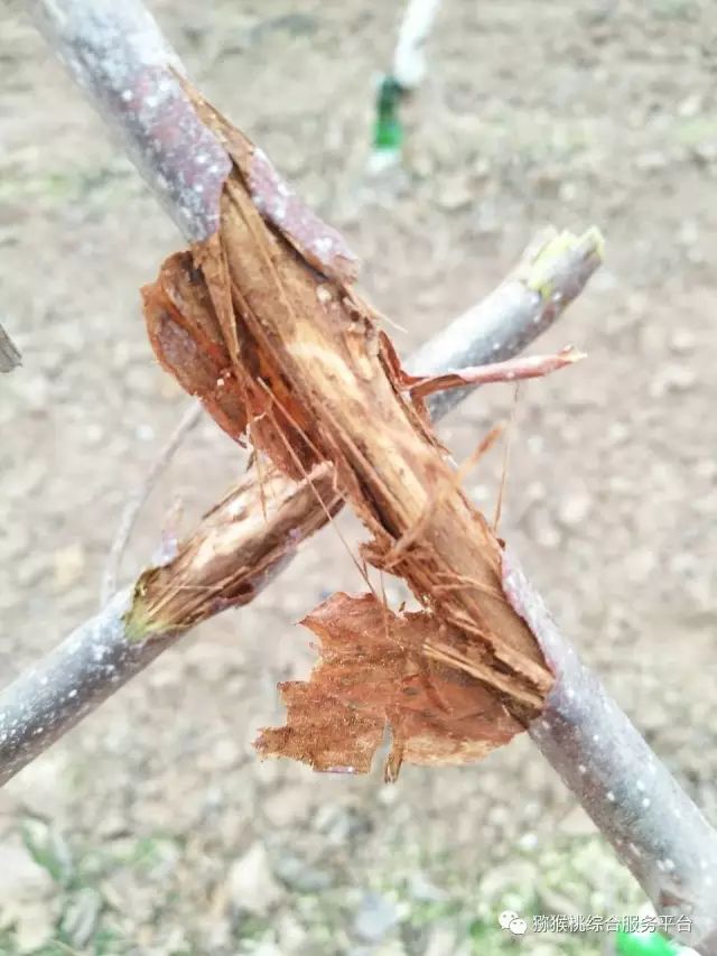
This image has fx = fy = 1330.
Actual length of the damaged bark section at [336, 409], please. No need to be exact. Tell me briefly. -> Estimated 129 millimeters.
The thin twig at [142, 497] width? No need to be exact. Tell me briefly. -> Around 4 millimeters, I'd say.
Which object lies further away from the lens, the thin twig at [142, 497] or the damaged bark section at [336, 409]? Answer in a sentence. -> The thin twig is deeper.
